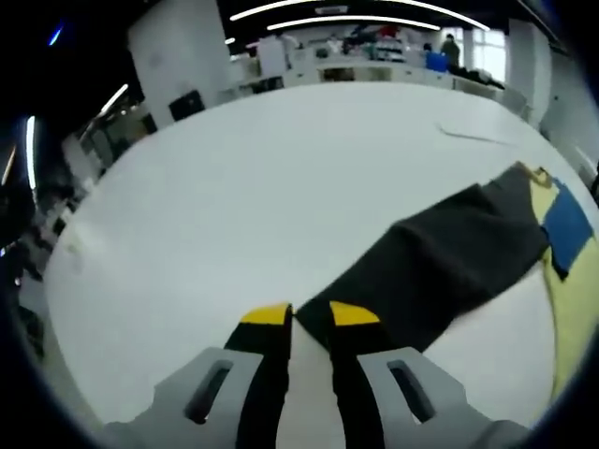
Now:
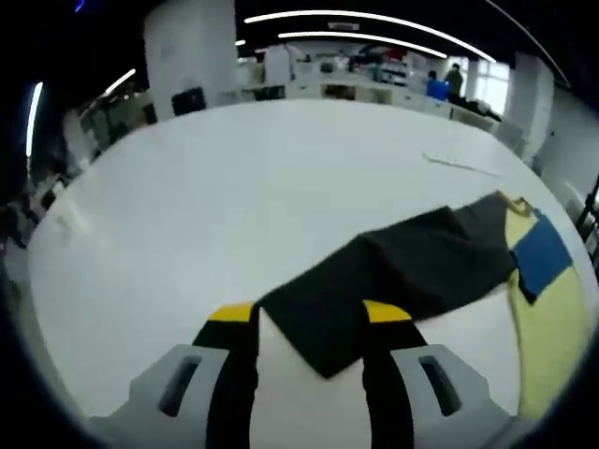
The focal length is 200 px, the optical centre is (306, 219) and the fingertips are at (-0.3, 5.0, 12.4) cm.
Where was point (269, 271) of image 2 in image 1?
[298, 274]
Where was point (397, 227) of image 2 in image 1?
[430, 212]
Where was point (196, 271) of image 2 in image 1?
[216, 282]
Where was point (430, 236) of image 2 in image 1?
[464, 217]
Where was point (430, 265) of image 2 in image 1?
[469, 249]
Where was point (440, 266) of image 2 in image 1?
[479, 249]
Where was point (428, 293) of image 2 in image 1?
[470, 280]
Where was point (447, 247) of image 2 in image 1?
[483, 228]
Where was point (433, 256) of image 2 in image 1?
[471, 240]
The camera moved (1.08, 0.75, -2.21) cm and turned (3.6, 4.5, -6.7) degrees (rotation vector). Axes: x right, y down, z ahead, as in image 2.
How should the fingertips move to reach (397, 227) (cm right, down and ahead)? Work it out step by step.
In image 1: (430, 212)
Lens distortion: too large to triangulate
Estimated depth ≈ 20.8 cm
Right of the camera ≈ 10.2 cm
Down from the camera ≈ 0.9 cm
From the fingertips = (right, down, depth) − fingertips = (10.2, 0.9, 20.8) − (-0.3, 5.0, 12.4) = (10.5, -4.1, 8.4) cm
Is that point where the fingertips would close? no
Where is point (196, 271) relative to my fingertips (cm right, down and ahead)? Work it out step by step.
In image 1: (216, 282)
Lens distortion: too large to triangulate
Estimated depth ≈ 17.7 cm
Right of the camera ≈ -11.4 cm
Down from the camera ≈ 5.3 cm
From the fingertips = (right, down, depth) − fingertips = (-11.4, 5.3, 17.7) − (-0.3, 5.0, 12.4) = (-11.1, 0.3, 5.3) cm
Is that point where the fingertips would close? no
